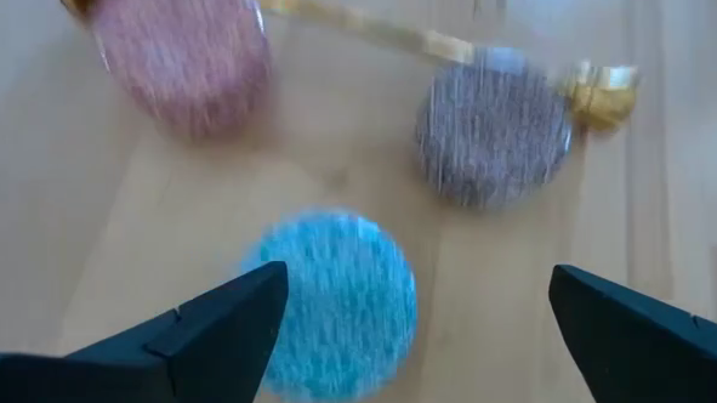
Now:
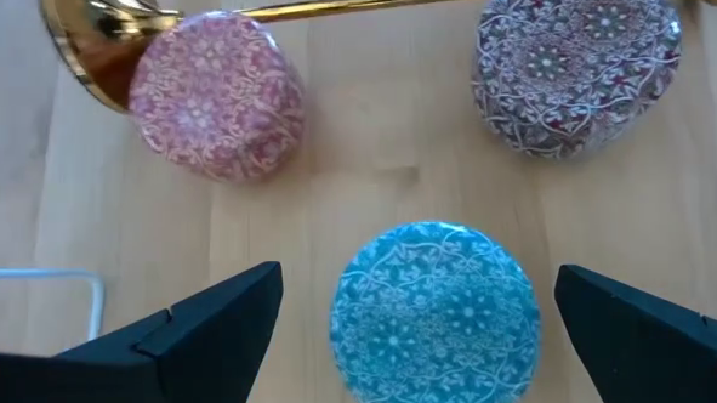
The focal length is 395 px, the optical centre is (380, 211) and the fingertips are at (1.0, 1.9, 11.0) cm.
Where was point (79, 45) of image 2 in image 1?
out of view
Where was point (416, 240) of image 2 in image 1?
[337, 231]
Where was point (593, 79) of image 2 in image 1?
[507, 155]
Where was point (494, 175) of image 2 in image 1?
[410, 203]
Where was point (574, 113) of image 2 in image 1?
[485, 174]
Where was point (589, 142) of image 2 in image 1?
[489, 202]
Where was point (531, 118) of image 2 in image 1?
[455, 166]
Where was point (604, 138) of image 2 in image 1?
[501, 202]
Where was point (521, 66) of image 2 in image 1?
[458, 124]
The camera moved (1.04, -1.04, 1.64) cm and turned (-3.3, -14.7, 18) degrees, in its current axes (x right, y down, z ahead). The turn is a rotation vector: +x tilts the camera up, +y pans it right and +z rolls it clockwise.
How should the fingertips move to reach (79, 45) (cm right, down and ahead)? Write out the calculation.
In image 1: out of view, so can't triangulate
Estimated depth ≈ 13.7 cm
Right of the camera ≈ -10.6 cm
Down from the camera ≈ -5.8 cm
Offset = (right, down, depth) - fingertips = (-10.6, -5.8, 13.7) - (1.0, 1.9, 11.0) = (-11.6, -7.7, 2.7) cm
Would the fingertips close on that exact spot? no
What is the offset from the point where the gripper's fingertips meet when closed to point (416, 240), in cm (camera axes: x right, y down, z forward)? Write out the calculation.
In image 1: (337, 231)
Lens distortion: small
Without the rotation = (337, 231) rotated by (3.3, 14.7, -18) degrees = (442, 205)
Disparity in y = 205 - 240 = -35 px
Pixels from centre = 205 - 211 = -6 px
Depth = (focal length · move down - pixels from centre · move ahead) / disparity = (395 · (-1.04) - (-6) · 1.64) / (-35) = (-410.8 - (-9.84)) / (-35) = -400.96 / (-35) = 11.5 cm
Right of the camera = (x - centre x) · depth / focal length = (416 - 380) · 11.5 / 395 = 1.0 cm
Down from the camera = (y - centre y) · depth / focal length = (240 - 211) · 11.5 / 395 = 0.8 cm
Offset = (right, down, depth) - fingertips = (1.0, 0.8, 11.5) - (1.0, 1.9, 11.0) = (0.0, -1.1, 0.5) cm
Would the fingertips close on that exact spot? maybe
